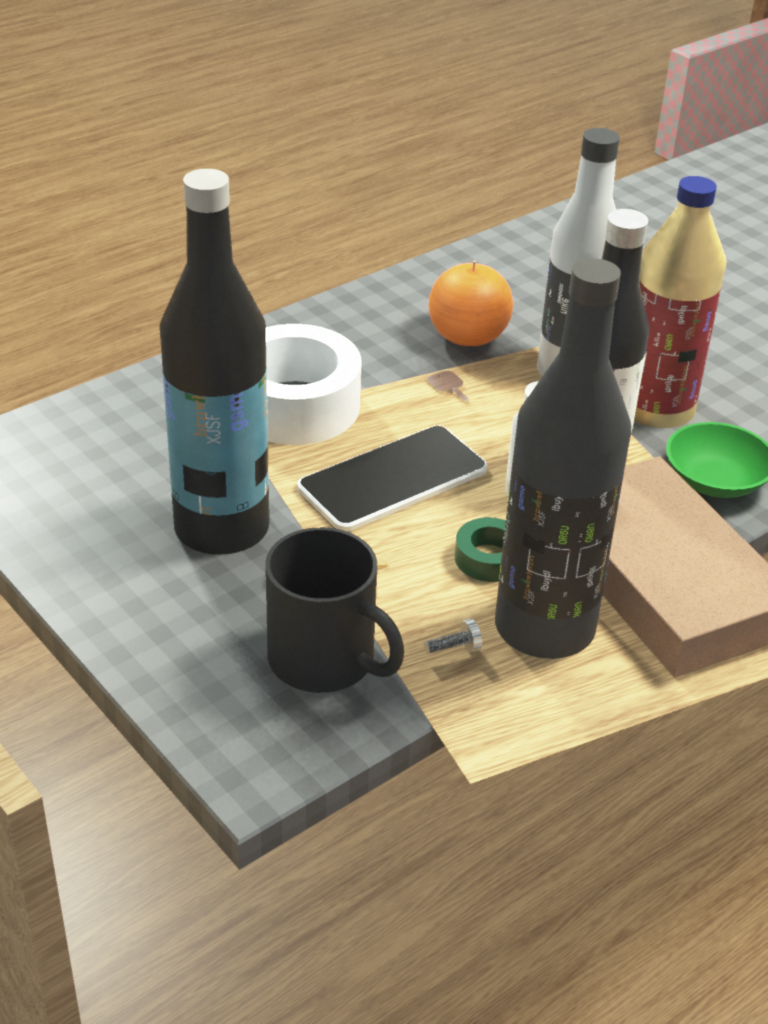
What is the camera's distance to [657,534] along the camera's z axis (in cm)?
113.5

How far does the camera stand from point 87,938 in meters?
1.71

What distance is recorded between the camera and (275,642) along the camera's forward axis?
1.04 metres

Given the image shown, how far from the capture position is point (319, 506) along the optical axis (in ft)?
3.92

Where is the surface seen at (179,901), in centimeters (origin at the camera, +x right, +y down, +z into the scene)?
(-24.1, 45.8, 175.0)

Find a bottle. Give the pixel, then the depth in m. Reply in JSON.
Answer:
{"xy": [215, 385], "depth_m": 1.055}

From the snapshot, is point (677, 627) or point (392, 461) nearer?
point (677, 627)

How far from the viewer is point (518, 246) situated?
60.81 inches

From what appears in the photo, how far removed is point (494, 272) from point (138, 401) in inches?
13.63

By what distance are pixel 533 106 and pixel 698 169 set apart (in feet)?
6.13

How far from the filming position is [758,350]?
1.41 meters

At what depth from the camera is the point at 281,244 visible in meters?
2.94

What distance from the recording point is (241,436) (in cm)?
109.2

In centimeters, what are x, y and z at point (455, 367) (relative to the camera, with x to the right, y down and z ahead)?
(6.6, -13.3, 136.7)

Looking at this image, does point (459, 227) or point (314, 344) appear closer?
point (314, 344)

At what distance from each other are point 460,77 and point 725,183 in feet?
6.72

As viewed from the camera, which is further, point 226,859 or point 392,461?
point 226,859

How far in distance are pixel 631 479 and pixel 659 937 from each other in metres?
0.77
